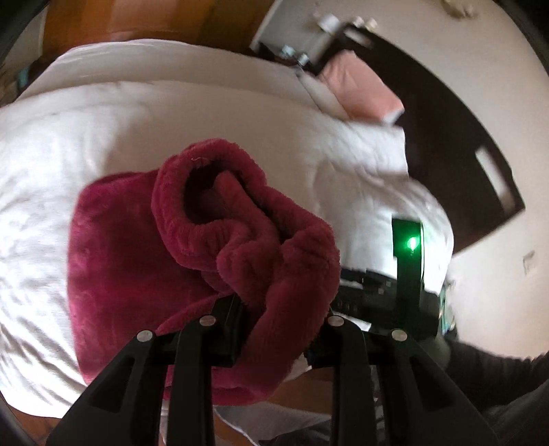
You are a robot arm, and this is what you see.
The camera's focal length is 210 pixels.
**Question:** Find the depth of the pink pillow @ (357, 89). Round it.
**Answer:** The pink pillow @ (357, 89) is at a depth of 45 in.

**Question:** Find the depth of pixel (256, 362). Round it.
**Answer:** Pixel (256, 362) is at a depth of 3 in.

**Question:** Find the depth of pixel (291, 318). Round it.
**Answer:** Pixel (291, 318) is at a depth of 3 in.

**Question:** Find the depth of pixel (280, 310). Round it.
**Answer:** Pixel (280, 310) is at a depth of 3 in.

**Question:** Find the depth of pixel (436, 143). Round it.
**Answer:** Pixel (436, 143) is at a depth of 37 in.

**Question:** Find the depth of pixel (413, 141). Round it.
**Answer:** Pixel (413, 141) is at a depth of 41 in.

